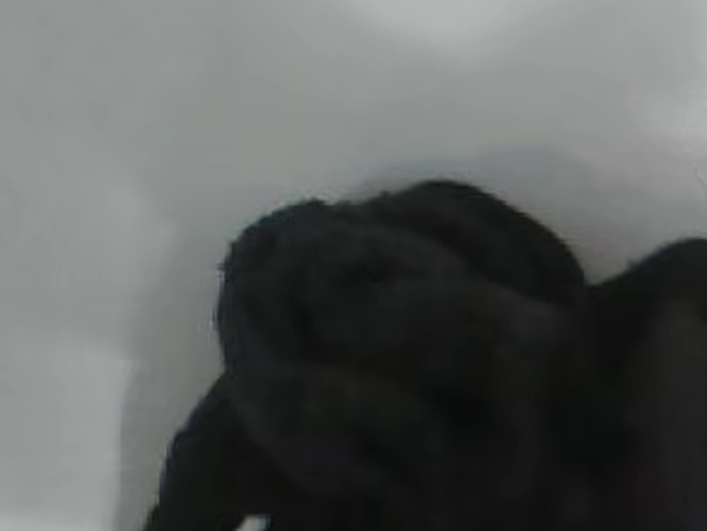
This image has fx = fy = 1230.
Prompt: The surface at (672, 158) is how far from the camera? Spell it out.
Response: fourteen centimetres

Prompt: How far back from the lens is the surface at (155, 365)? Spell it out.
Response: fifteen centimetres

Prompt: How far off is the surface at (626, 138) from whoever took this picture? Spell it out.
Response: fourteen centimetres

Prompt: Depth reading at the surface at (650, 208)? Spell it out.
Response: fourteen centimetres

Prompt: In this image, is the surface at (548, 249) over 25 centimetres away from the camera? Write 1 for yes and 0 for no.
Response: 0

Prompt: Please tell me the depth of the surface at (334, 1) as seen from the camera. Spell it out.
Response: fourteen centimetres

